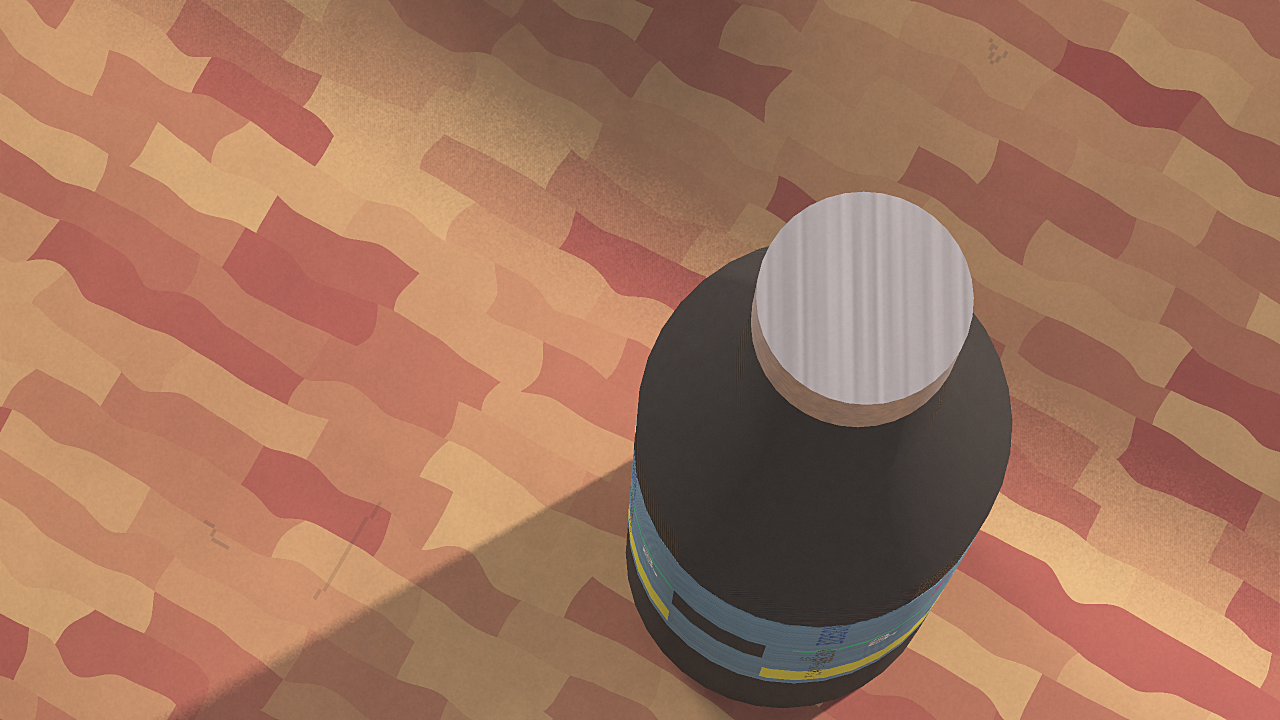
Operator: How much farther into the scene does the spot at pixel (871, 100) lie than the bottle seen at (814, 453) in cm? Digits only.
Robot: 20.8
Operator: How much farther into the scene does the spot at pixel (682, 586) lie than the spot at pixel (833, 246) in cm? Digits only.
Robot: 12.5
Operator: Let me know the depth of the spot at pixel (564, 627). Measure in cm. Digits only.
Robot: 79.6
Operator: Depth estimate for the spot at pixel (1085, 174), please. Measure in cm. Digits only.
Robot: 81.5
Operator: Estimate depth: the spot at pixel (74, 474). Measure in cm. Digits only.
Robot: 80.0
